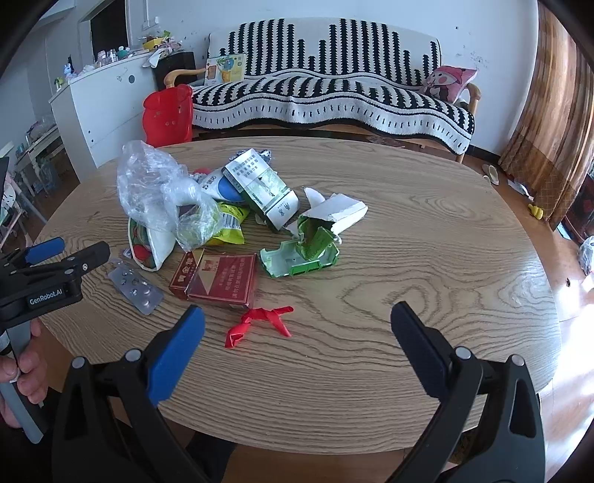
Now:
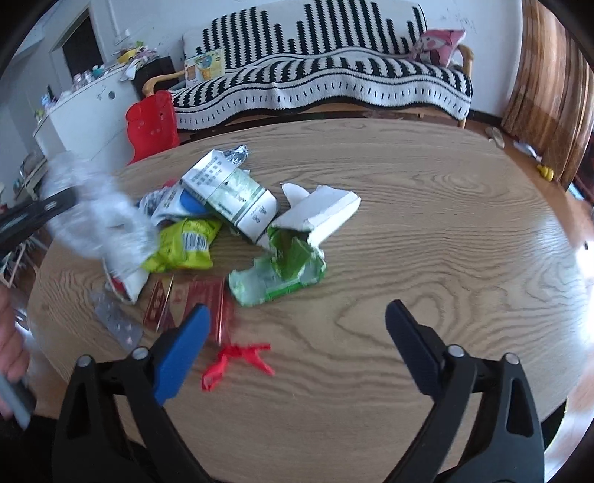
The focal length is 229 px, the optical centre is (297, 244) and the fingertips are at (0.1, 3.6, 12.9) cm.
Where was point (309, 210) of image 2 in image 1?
[331, 209]
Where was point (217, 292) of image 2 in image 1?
[248, 264]
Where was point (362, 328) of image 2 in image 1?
[364, 306]
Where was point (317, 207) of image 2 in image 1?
[337, 207]
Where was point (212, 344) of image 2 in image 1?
[238, 309]
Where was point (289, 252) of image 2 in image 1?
[314, 238]
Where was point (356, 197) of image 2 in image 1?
[364, 206]
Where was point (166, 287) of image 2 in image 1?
[196, 257]
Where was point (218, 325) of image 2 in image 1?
[247, 291]
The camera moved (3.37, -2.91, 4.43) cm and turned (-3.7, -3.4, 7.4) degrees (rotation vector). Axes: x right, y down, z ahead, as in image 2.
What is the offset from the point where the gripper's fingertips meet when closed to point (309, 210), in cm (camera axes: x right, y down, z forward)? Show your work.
Match in image 1: (331, 209)
Lens distortion: small
Corrected for the turn = (331, 209) rotated by (3.7, 3.4, -7.4) degrees = (340, 188)
Shift in x = 340 − 309 = 31 px
Pixels from centre = 340 − 297 = 43 px
Depth = (focal length × move right − pixels from centre × move ahead) ÷ shift = (229 × 3.37 − 43 × 4.43) ÷ 31 = (771.73 − 190.49) ÷ 31 = 581.24 ÷ 31 = 18.7 cm
Right of the camera = (x − centre x) × depth ÷ focal length = (309 − 297) × 18.7 ÷ 229 = 1.0 cm
Down from the camera = (y − centre y) × depth ÷ focal length = (210 − 244) × 18.7 ÷ 229 = -2.8 cm
Offset = (right, down, depth) − fingertips = (1.0, -2.8, 18.7) − (0.1, 3.6, 12.9) = (0.9, -6.4, 5.8) cm
Between the fingers? no
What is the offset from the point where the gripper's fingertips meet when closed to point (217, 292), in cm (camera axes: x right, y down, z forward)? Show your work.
Match in image 1: (248, 264)
Lens distortion: too large to triangulate
Depth ≈ 17.8 cm
Right of the camera ≈ -6.7 cm
Down from the camera ≈ 4.0 cm
Offset = (right, down, depth) − fingertips = (-6.7, 4.0, 17.8) − (0.1, 3.6, 12.9) = (-6.8, 0.4, 4.9) cm
Between the fingers? no
